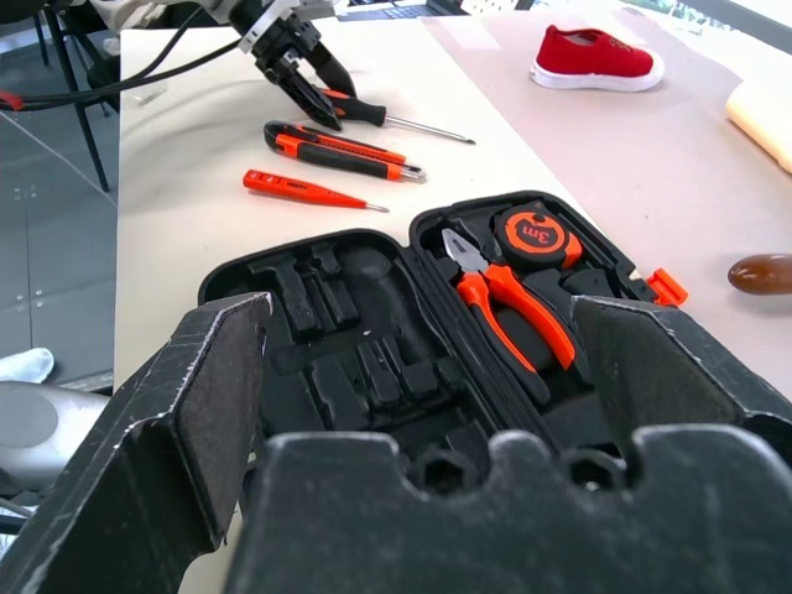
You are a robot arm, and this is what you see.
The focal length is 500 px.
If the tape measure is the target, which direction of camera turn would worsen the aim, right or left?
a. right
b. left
b

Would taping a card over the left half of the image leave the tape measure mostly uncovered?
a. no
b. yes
b

